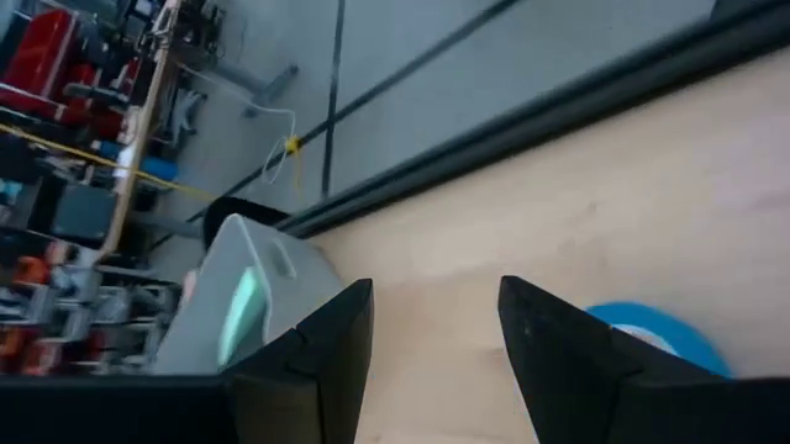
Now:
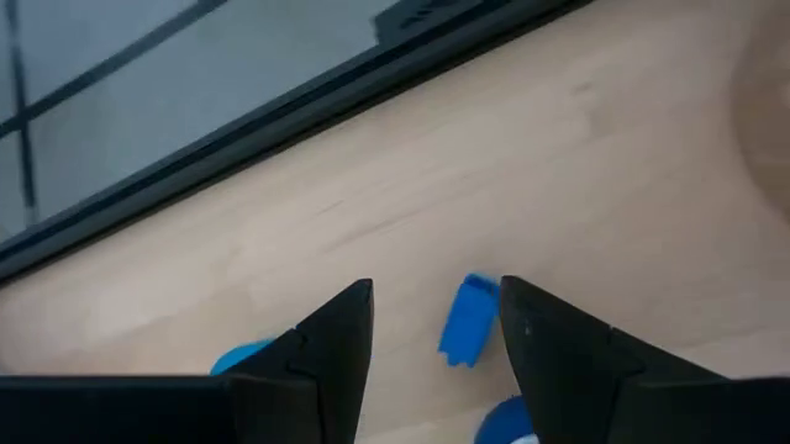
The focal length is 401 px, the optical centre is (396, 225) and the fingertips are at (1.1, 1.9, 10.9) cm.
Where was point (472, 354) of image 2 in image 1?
out of view
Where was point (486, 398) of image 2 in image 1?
out of view
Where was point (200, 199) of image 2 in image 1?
[539, 155]
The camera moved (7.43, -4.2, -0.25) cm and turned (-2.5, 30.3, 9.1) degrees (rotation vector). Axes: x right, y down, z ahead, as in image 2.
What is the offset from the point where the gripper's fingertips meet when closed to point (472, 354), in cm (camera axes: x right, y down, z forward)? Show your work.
In image 1: out of view, so can't triangulate
Estimated depth ≈ 17.4 cm
Right of the camera = (x - centre x) * depth / focal length = (472 - 396) * 17.4 / 401 = 3.3 cm
Down from the camera = (y - centre y) * depth / focal length = (354 - 225) * 17.4 / 401 = 5.6 cm
Offset = (right, down, depth) - fingertips = (3.3, 5.6, 17.4) - (1.1, 1.9, 10.9) = (2.2, 3.7, 6.5) cm
Between the fingers? no
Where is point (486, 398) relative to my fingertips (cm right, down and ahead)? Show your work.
In image 1: out of view, so can't triangulate
Estimated depth ≈ 18.4 cm
Right of the camera = (x - centre x) * depth / focal length = (486 - 396) * 18.4 / 401 = 4.1 cm
Down from the camera = (y - centre y) * depth / focal length = (398 - 225) * 18.4 / 401 = 7.9 cm
Offset = (right, down, depth) - fingertips = (4.1, 7.9, 18.4) - (1.1, 1.9, 10.9) = (3.0, 6.0, 7.5) cm
Between the fingers? no
